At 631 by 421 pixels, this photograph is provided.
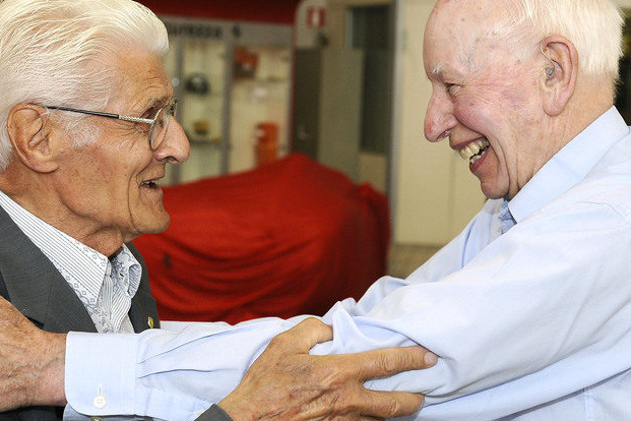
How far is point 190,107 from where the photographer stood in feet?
29.0

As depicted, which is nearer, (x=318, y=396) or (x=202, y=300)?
(x=318, y=396)

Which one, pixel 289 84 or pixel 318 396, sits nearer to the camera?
pixel 318 396

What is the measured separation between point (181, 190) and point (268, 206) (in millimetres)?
677

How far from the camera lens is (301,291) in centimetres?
580

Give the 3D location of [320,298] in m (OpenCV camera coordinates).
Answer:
(0.03, 0.52, 5.90)

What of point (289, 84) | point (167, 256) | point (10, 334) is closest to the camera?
point (10, 334)

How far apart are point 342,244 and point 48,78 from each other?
465cm

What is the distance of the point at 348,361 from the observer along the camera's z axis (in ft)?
4.07

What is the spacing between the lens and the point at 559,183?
145 centimetres

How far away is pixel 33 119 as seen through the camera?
144 cm

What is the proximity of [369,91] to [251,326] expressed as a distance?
9248mm

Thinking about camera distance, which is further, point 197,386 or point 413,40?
point 413,40

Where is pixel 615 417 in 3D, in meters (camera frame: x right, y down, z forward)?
(0.40, 0.27, 1.31)

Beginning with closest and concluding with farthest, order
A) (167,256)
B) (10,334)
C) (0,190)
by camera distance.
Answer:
1. (10,334)
2. (0,190)
3. (167,256)

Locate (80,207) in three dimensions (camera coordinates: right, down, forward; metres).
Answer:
(-0.36, 0.00, 1.50)

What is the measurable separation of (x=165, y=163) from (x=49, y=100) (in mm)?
246

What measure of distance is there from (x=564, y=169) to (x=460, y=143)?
0.64 feet

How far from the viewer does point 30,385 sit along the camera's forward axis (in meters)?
1.21

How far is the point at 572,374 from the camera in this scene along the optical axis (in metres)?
1.28

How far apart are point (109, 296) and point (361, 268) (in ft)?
15.4

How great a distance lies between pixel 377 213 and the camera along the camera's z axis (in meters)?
7.02

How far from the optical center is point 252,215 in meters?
6.03
